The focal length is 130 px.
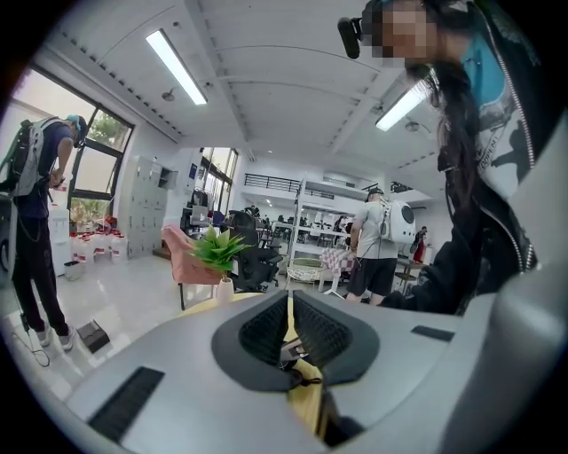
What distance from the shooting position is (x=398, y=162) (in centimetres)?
248.5

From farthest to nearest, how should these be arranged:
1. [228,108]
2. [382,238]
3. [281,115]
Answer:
[281,115] > [228,108] > [382,238]

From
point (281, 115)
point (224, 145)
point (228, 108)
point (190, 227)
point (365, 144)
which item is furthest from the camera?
point (190, 227)

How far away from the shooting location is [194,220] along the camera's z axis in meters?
3.282

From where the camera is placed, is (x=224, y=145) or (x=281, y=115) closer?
(x=281, y=115)

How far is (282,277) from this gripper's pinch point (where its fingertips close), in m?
2.587

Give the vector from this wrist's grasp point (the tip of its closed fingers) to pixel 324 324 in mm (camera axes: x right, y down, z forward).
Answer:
(15, 6, -41)

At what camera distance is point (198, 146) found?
2747 millimetres

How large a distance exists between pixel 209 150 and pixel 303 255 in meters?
5.271

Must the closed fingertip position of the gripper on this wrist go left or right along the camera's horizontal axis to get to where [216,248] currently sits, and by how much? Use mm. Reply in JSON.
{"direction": "left", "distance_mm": 198}

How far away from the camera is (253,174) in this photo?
4.782m

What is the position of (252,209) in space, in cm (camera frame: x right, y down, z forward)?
(-54.9, -27.2, 212.9)

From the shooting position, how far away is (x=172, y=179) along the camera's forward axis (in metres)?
2.293

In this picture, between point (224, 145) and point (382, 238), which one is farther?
point (224, 145)

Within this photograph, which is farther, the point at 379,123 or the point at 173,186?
the point at 173,186

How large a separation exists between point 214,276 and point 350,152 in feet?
11.316

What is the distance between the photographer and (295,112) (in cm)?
183.0

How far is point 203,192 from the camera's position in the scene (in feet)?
13.216

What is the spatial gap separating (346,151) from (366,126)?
90.1cm

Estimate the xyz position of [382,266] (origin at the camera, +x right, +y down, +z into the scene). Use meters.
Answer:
(1.006, 0.423, 1.206)

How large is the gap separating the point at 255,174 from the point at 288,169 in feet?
4.280

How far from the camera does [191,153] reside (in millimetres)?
3243

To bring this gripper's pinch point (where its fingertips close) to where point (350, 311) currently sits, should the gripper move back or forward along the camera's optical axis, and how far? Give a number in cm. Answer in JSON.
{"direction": "back", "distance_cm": 4.3}

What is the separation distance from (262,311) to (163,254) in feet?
10.362

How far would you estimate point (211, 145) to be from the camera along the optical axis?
8.908 ft

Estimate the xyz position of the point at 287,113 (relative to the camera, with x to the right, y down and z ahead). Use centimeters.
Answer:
(2.9, -192.6, 189.5)

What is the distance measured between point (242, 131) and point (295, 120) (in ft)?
3.482
